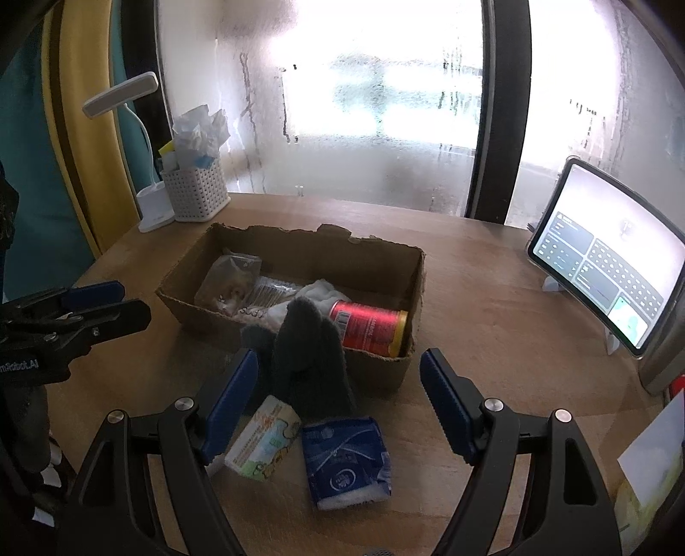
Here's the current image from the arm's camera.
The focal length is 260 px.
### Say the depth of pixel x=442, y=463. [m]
0.159 m.

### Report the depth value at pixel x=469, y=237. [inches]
14.8 in.

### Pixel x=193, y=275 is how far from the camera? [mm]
279 mm.

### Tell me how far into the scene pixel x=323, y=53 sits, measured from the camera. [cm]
33.8 cm.

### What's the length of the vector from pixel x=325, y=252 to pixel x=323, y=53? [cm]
37.7 cm.

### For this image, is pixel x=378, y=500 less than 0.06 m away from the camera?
Nope.

